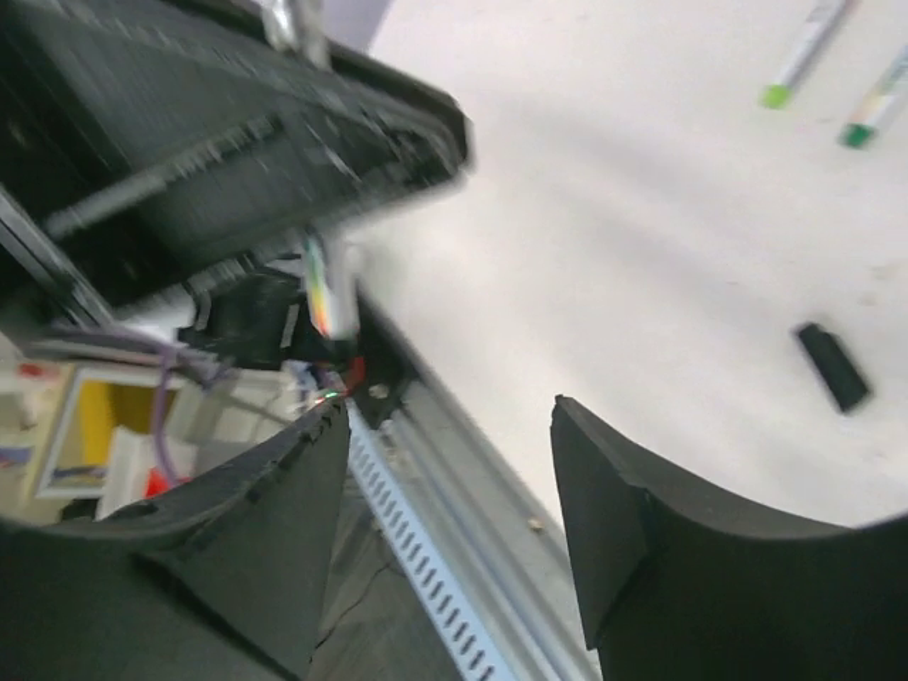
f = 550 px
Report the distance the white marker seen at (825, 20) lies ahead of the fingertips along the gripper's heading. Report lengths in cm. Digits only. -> 20.6
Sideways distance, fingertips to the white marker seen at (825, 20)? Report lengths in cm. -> right: 17.8
